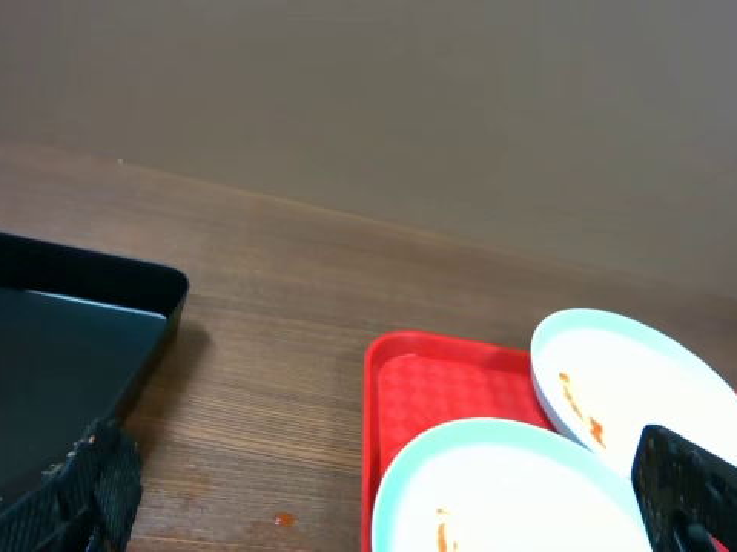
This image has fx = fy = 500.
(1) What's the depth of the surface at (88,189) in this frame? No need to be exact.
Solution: The distance between the lens and the surface at (88,189) is 51 centimeters.
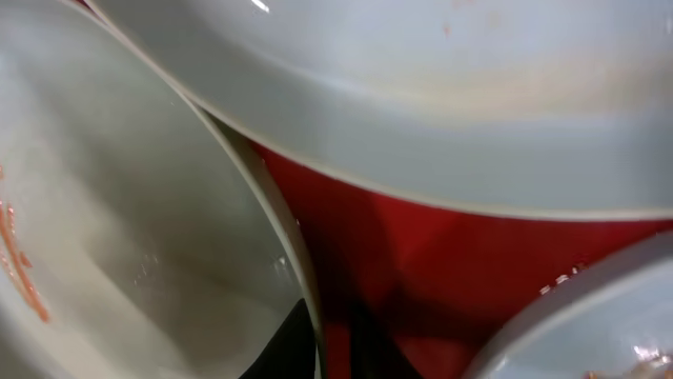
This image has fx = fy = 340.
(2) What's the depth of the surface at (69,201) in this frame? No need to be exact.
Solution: The distance between the lens and the surface at (69,201) is 11 centimeters.
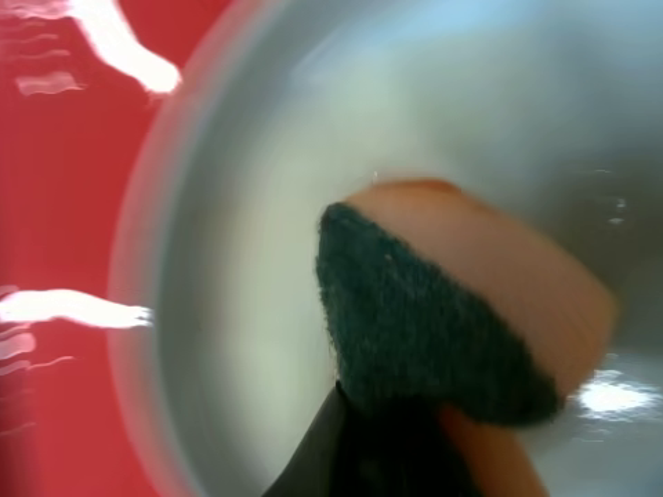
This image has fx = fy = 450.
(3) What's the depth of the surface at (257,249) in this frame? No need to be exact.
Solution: The distance between the lens and the surface at (257,249) is 10 centimeters.
